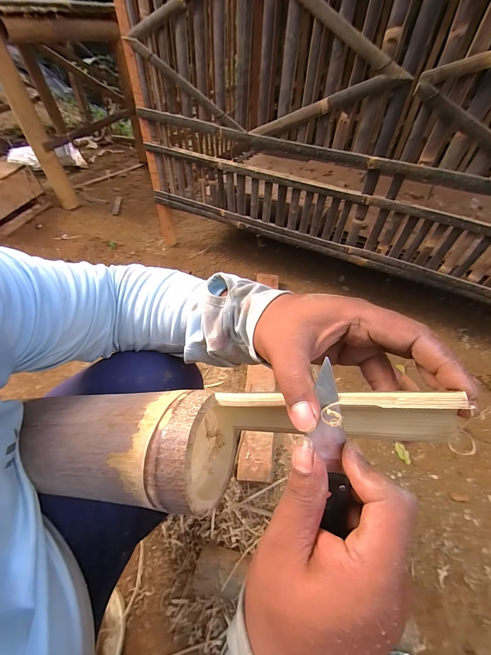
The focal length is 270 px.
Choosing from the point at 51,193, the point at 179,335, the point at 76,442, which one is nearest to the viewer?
the point at 76,442

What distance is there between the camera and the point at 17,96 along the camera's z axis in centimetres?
110.1

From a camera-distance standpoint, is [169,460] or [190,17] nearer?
[169,460]

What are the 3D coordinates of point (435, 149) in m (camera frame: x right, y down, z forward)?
(0.439, -0.411, 0.629)

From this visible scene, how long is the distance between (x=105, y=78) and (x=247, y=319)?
218.7 cm

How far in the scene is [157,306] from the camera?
28.0 cm

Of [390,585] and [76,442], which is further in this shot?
[76,442]

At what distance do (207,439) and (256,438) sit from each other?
0.511 meters

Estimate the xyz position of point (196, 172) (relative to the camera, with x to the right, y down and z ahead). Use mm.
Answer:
(-171, -537, 940)

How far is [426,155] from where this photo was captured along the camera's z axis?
645 millimetres

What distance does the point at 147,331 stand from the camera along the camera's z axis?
29.4cm

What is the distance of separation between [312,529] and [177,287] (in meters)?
0.229

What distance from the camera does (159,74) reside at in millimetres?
771

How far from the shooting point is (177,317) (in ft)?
0.900

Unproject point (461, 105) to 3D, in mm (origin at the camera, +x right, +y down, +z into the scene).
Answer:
(446, -458, 561)

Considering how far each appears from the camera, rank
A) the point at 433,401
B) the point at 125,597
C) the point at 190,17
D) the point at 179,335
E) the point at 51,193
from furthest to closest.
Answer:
the point at 51,193, the point at 190,17, the point at 125,597, the point at 179,335, the point at 433,401

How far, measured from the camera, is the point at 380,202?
74.6 centimetres

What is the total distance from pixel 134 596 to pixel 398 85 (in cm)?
119.2

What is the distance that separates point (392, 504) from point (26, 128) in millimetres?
1754

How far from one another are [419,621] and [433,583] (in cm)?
7.4

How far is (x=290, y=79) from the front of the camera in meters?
0.669

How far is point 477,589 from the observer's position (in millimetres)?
572

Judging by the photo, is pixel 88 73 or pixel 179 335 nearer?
pixel 179 335
